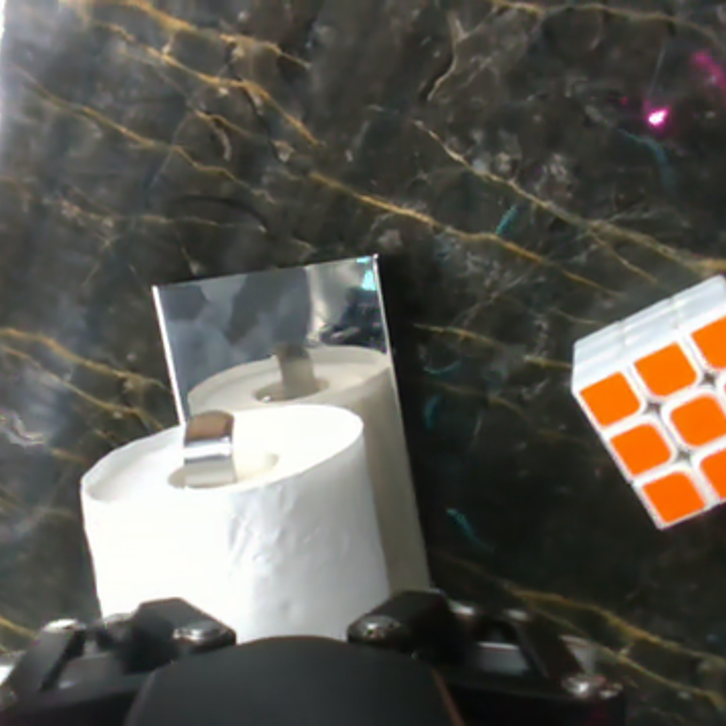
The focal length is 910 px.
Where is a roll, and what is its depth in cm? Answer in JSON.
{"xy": [257, 547], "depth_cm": 27.9}
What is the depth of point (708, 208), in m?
0.32
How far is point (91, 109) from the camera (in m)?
0.37
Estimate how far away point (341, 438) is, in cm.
31.0
